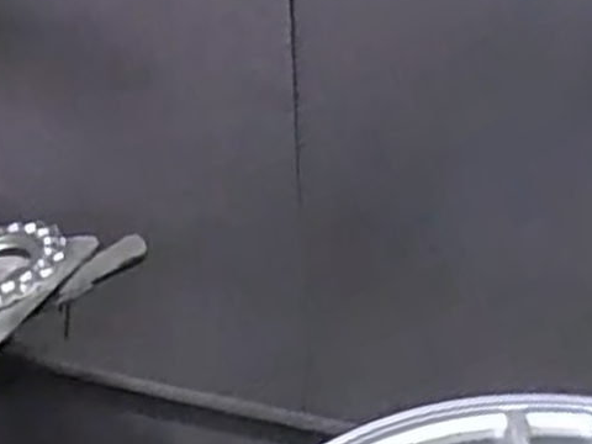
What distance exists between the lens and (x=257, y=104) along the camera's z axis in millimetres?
1176

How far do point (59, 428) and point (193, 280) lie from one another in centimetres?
41.1

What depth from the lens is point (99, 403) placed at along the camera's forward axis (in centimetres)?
150.5

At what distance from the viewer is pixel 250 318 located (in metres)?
1.380

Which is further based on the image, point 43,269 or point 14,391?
point 14,391

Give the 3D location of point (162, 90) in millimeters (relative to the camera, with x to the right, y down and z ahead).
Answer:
(-161, -158, 1088)

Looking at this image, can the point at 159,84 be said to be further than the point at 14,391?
No

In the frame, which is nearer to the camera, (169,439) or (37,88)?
(37,88)

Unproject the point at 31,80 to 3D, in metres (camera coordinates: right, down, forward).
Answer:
(-0.311, -0.166, 1.051)

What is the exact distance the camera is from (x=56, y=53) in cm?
97.8

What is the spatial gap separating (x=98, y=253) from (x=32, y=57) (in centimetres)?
23.1

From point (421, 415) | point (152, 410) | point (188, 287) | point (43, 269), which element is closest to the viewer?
point (421, 415)

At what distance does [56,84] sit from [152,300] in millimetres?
435

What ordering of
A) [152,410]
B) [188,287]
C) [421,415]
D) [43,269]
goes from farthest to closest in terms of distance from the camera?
[152,410] > [188,287] > [43,269] > [421,415]

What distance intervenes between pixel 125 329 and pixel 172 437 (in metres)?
0.225

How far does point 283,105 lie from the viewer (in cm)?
119.1

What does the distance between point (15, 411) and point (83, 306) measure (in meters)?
0.277

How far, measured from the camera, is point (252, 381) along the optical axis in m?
1.445

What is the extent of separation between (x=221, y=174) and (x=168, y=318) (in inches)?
10.98

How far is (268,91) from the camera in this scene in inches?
45.61

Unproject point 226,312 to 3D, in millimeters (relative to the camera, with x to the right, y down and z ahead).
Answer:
(-105, 137, 1378)

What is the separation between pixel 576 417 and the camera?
59.2 cm

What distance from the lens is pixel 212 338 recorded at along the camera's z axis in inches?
55.52
